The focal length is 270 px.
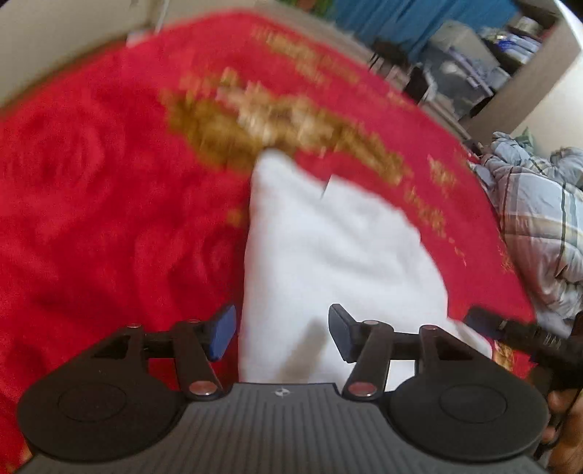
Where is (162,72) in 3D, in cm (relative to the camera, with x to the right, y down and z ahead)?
(-20.2, -28.4, 35.0)

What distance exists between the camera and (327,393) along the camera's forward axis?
59 mm

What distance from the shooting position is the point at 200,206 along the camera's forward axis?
249mm

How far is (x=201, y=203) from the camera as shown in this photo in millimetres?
251

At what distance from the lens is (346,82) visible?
794mm

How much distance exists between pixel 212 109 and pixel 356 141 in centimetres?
30.3

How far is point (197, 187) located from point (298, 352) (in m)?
0.188

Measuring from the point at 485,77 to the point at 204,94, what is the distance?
7.815ft

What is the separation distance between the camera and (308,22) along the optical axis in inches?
55.37

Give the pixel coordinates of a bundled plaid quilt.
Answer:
(539,225)

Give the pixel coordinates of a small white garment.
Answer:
[328, 248]

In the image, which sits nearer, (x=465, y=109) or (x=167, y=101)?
(x=167, y=101)

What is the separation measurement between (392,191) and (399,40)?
2.382m

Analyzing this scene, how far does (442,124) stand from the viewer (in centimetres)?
179.4

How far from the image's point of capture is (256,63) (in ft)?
1.770

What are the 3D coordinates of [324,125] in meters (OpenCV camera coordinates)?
(0.076, -0.227, 0.486)

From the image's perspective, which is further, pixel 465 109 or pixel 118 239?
pixel 465 109

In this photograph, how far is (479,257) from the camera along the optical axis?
1.858 feet

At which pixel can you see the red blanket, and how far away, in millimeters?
(91,182), 200 millimeters

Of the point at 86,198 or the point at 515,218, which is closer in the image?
the point at 86,198
